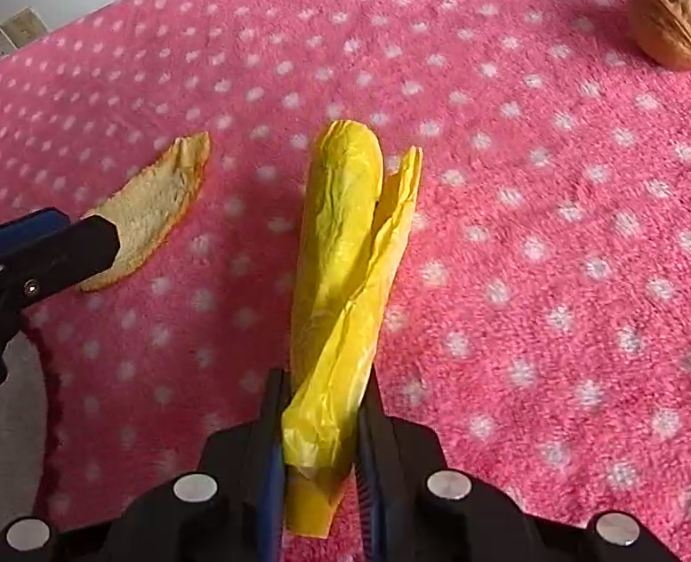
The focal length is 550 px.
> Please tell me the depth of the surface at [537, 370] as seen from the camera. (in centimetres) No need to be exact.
12 cm
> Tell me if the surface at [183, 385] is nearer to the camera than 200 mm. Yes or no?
yes
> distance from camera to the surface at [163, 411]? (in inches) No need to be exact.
6 in
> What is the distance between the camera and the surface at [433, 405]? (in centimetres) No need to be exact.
13 cm
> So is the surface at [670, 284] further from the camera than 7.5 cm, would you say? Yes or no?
yes
